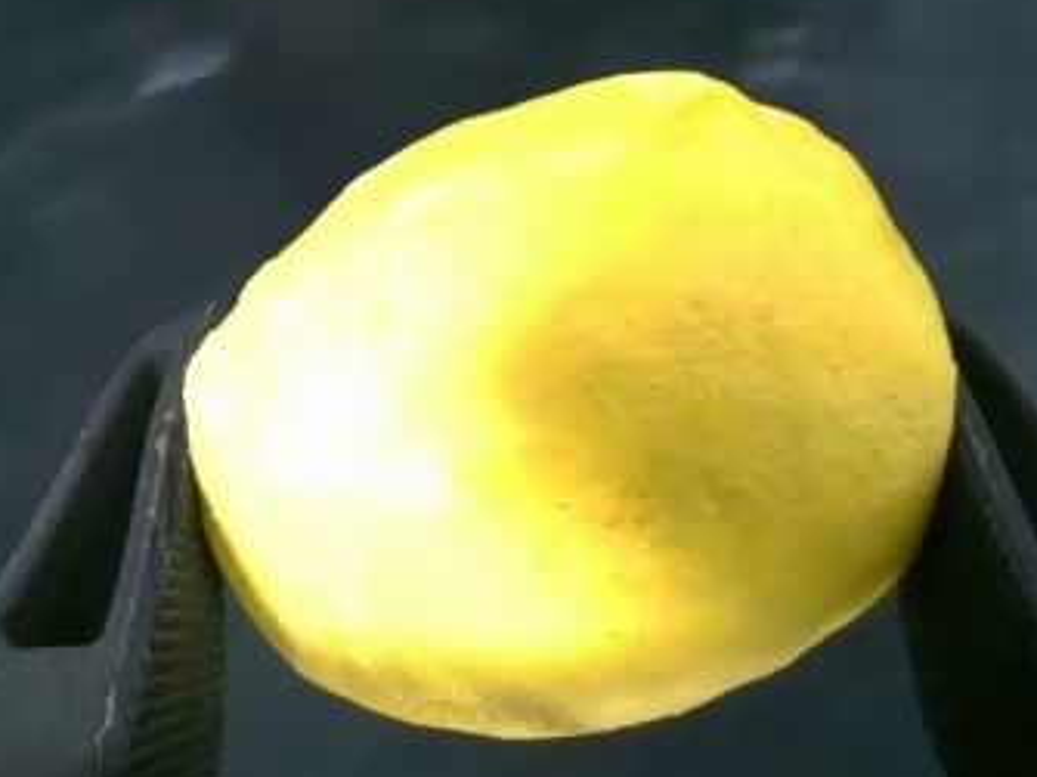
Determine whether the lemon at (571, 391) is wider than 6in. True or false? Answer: false
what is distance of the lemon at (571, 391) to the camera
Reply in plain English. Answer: I'd say 3in.
